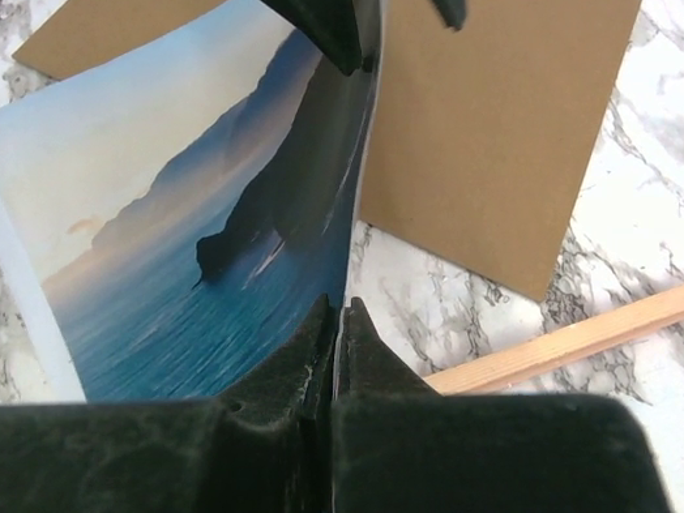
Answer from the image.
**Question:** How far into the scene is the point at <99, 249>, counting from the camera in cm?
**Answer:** Seen from the camera, the point at <99, 249> lies at a depth of 32.3 centimeters.

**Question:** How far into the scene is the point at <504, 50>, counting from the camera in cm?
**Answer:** Seen from the camera, the point at <504, 50> lies at a depth of 39.8 centimeters.

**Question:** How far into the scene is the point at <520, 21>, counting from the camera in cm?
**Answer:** Seen from the camera, the point at <520, 21> lies at a depth of 41.0 centimeters.

